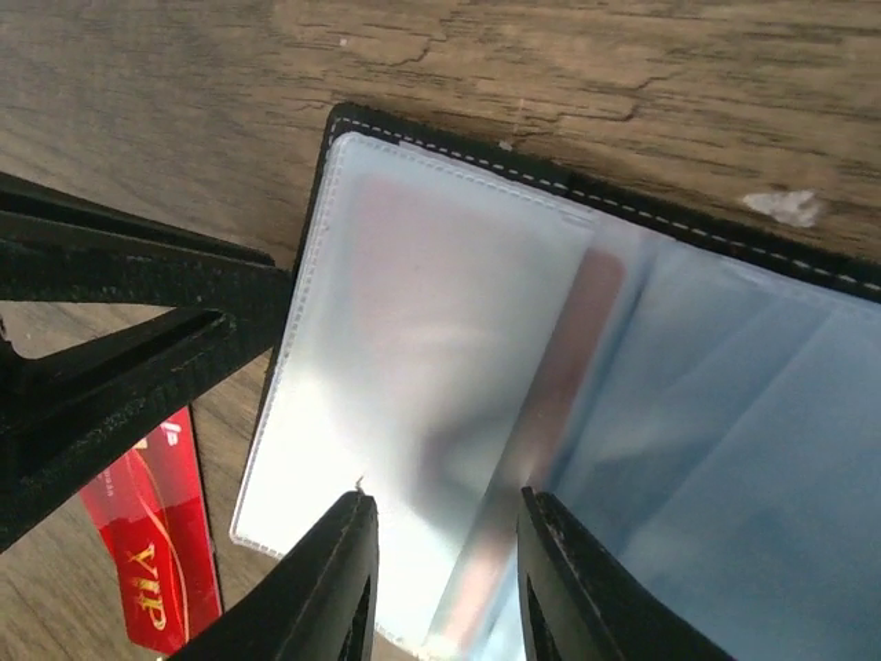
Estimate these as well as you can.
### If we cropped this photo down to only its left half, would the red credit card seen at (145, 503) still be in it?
yes

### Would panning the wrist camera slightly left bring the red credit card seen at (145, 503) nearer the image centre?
yes

